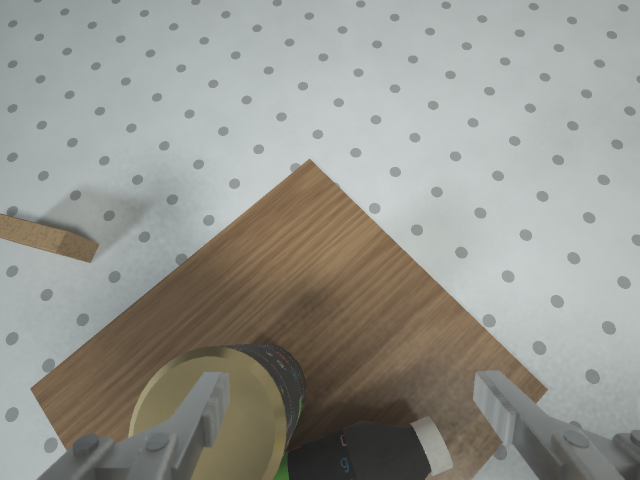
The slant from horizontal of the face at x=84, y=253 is 90°.
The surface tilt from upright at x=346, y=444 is 33°.
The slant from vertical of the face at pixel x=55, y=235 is 89°.
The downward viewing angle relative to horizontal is 73°.
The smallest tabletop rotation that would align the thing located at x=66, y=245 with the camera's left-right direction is 15°.
